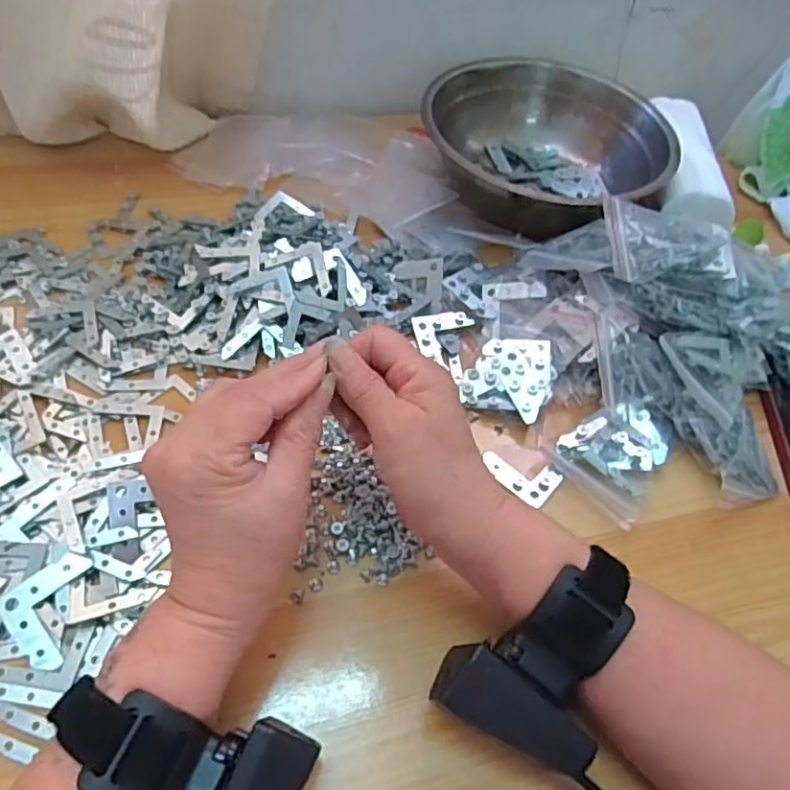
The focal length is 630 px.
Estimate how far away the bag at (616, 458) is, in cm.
39.2
